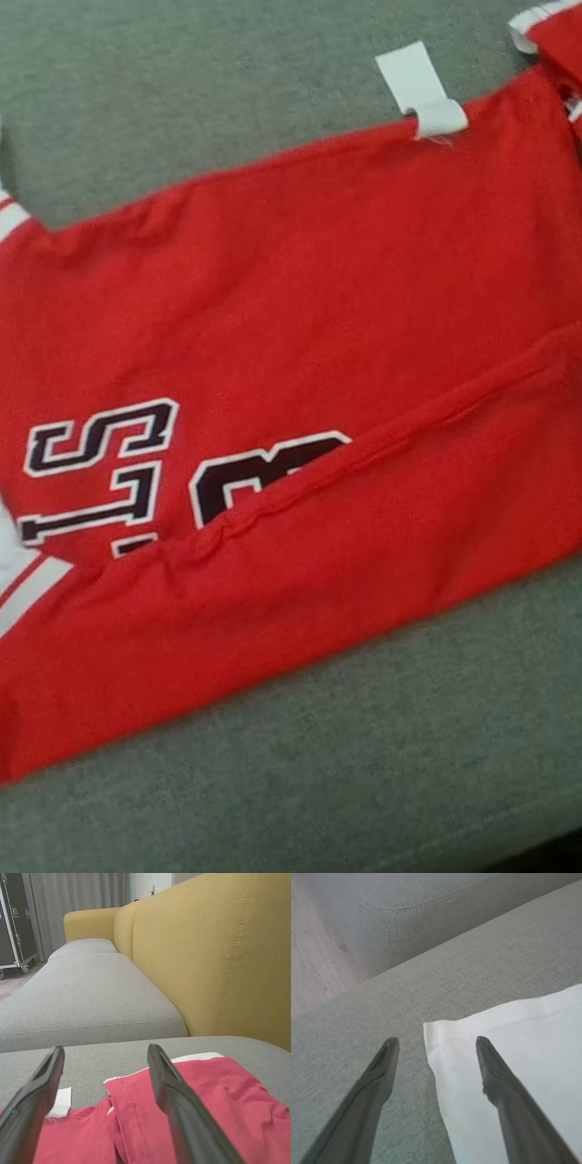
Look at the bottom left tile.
(1) What's the distance to the surface at (22, 910) from the camera position?
Solution: Around 2454 mm.
(2) how far is the surface at (255, 1065) from the surface at (22, 910) in real life
Solution: Around 3090 mm.
(3) Distance from camera: which is greater, the surface at (136, 1021) or the surface at (205, 1072)?
Solution: The surface at (136, 1021).
(4) What distance is the surface at (64, 1004) from the camera at?
Solution: Around 541 mm.
(5) Depth-wise, the surface at (255, 1065) or the surface at (118, 884): which comes first?
Solution: The surface at (255, 1065).
(6) The surface at (155, 1051) is how far from the surface at (118, 884)?
Solution: Around 3608 mm.
(7) What distance separates the surface at (136, 1021) from the surface at (64, 1004)?
Solution: Around 206 mm.
(8) Depth reading at the surface at (155, 1051)?
Solution: Around 104 mm.
